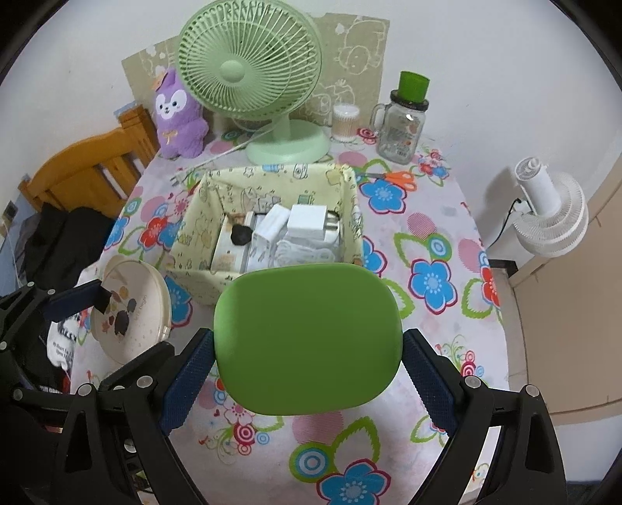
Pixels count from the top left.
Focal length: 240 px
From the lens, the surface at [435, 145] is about 0.466 m away.
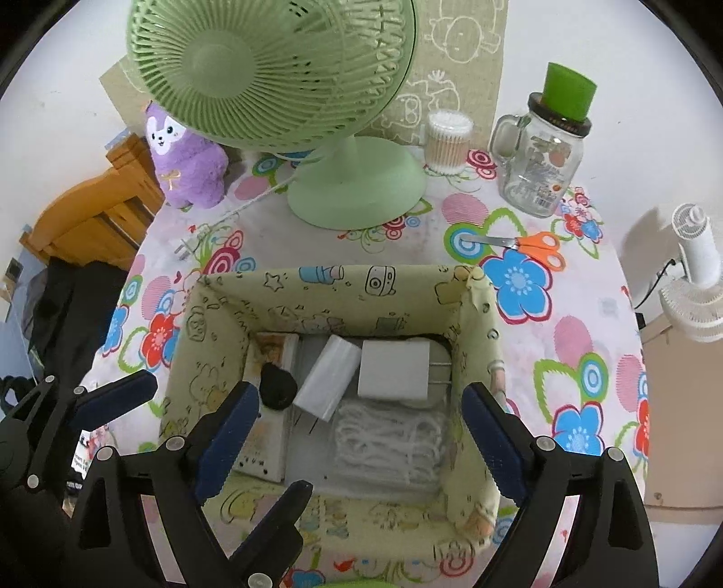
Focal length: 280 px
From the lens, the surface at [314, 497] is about 0.156 m away.
